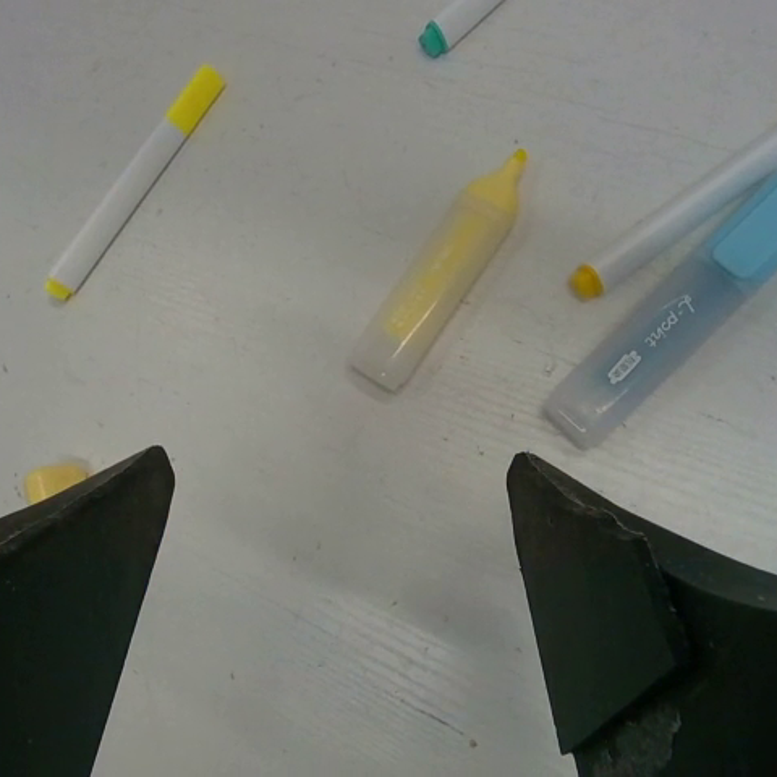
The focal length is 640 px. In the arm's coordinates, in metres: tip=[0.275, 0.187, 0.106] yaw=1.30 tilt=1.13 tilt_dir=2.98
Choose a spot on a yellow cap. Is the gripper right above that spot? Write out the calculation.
Yellow cap: pixel (208, 84)
Where the gripper would land: (405, 496)
Offset right in the picture ≈ -0.083 m
Offset up in the picture ≈ 0.180 m
Picture right, in the arm's axes = (cos(yaw), sin(yaw)) = (cos(1.30), sin(1.30)) = (0.267, 0.964)
Picture up, in the arm's axes = (-sin(yaw), cos(yaw)) = (-0.964, 0.267)
Move = offset right × picture right + offset up × picture up = -0.083 × (0.267, 0.964) + 0.180 × (-0.964, 0.267) = (-0.196, -0.032) m
Target = tip + move = (0.275, 0.187) + (-0.196, -0.032) = (0.079, 0.155) m
Length of the move = √((-0.196)² + (-0.032)²) = 0.199 m
Lined up (within 0.02 m)? 0.199 ≥ 0.02, so no
